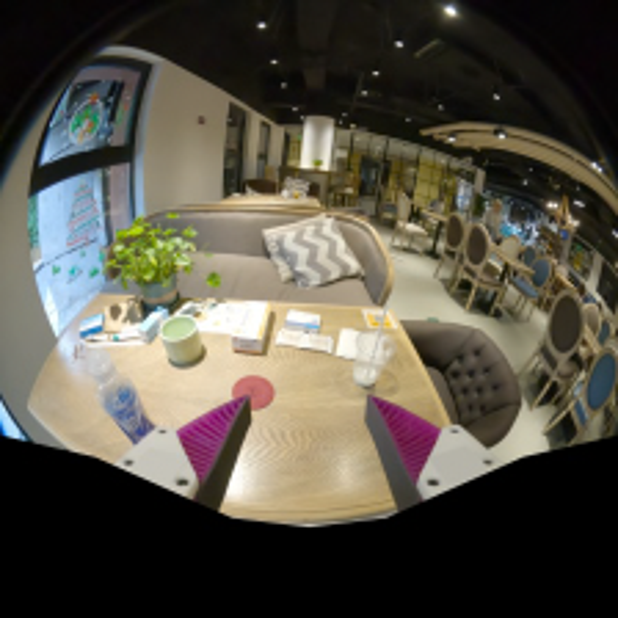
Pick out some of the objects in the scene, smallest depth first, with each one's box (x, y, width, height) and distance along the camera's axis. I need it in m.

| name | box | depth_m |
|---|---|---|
| clear drinking glass | [353, 331, 42, 55] | 0.483 |
| red round coaster | [232, 375, 44, 36] | 0.488 |
| green potted plant | [105, 218, 116, 91] | 0.555 |
| light green cup | [160, 315, 44, 52] | 0.559 |
| blue and white box | [284, 309, 36, 25] | 0.677 |
| brown tufted armchair | [400, 320, 121, 127] | 0.695 |
| gray chevron pillow | [276, 218, 88, 69] | 1.369 |
| gray sofa | [149, 204, 246, 102] | 1.560 |
| wooden dining chair | [450, 223, 52, 92] | 2.046 |
| wooden dining chair | [433, 212, 33, 67] | 2.559 |
| wooden dining chair | [392, 190, 36, 58] | 3.611 |
| green potted plant | [472, 193, 14, 28] | 4.684 |

